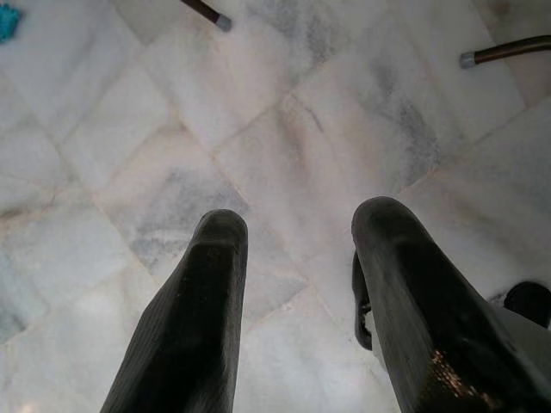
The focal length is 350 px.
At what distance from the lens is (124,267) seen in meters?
0.72

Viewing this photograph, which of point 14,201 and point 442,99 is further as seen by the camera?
point 14,201

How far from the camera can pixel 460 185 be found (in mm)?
638

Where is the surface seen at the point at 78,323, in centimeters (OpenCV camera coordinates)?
(-41.7, 24.9, 73.6)

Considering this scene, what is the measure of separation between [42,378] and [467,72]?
3.446 feet

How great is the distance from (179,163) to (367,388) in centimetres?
56.2

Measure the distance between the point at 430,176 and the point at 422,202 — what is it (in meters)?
0.05

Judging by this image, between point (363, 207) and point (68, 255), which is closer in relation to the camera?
point (363, 207)

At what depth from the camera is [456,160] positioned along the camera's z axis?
25.18 inches

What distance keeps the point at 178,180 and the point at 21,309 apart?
1.477 feet

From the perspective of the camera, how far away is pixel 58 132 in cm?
75.5

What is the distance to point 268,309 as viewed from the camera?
2.212 ft

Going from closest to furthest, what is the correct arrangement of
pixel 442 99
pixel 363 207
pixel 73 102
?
pixel 363 207 < pixel 442 99 < pixel 73 102

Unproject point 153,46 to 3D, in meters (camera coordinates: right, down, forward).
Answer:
(-0.254, -0.329, 0.722)

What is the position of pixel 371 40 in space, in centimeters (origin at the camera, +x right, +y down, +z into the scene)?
(18.0, -31.5, 66.8)

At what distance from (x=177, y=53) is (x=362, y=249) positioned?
73.3 cm

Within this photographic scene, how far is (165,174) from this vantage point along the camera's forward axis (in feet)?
2.33

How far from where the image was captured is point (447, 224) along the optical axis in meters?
0.64

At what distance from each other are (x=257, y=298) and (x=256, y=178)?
0.23 metres

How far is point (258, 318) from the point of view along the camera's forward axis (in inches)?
26.62

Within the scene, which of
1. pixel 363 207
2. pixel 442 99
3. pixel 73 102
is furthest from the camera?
pixel 73 102

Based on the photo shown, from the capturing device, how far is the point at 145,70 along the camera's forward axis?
0.72m
